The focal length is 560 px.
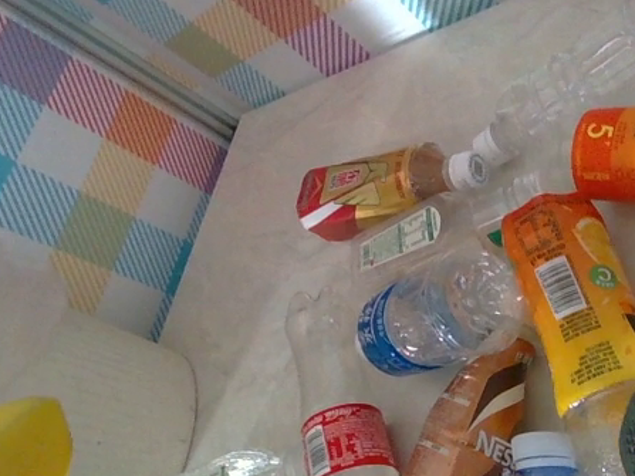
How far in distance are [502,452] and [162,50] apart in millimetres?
700

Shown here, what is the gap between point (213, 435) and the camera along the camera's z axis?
0.593m

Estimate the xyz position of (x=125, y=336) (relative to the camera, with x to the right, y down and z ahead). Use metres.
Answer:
(-0.214, 0.109, 0.636)

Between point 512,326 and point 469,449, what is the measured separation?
0.074 m

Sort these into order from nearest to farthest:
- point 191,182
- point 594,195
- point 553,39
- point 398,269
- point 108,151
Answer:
point 594,195 → point 398,269 → point 553,39 → point 108,151 → point 191,182

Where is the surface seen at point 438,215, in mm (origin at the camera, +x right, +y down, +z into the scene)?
(87, -17, 401)

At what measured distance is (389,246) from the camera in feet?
1.392

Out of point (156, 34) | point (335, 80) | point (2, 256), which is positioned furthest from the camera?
point (156, 34)

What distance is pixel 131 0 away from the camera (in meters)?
0.709

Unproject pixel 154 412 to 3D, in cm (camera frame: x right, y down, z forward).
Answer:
(-16.9, 18.1, 59.2)

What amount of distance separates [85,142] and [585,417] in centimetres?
73.8

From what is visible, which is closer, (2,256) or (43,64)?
(2,256)

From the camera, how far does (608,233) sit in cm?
35.9

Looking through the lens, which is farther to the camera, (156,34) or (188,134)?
(188,134)

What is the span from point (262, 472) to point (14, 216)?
0.496m

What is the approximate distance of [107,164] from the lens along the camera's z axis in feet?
2.693

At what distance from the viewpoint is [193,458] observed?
0.602 metres

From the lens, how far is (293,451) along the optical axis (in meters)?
0.439

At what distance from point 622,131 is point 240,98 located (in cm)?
64.1

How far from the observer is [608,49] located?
0.337 metres

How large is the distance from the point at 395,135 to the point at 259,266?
22.3 centimetres

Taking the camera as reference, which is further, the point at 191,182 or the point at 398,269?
the point at 191,182

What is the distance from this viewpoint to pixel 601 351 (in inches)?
10.87
